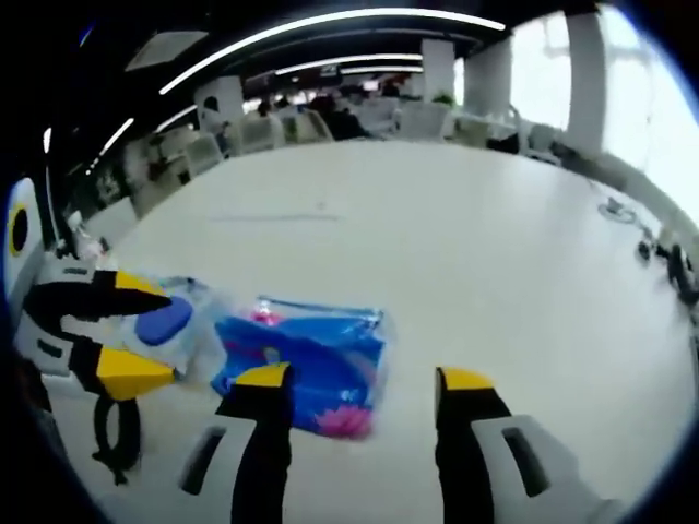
nearer of the blue tissue pack at (309, 358) and the spot at pixel (358, 78) = blue tissue pack at (309, 358)
the spot at pixel (437, 179) compared to the spot at pixel (504, 288), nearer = spot at pixel (504, 288)
farther one between the spot at pixel (303, 445) and the spot at pixel (369, 109) = spot at pixel (369, 109)
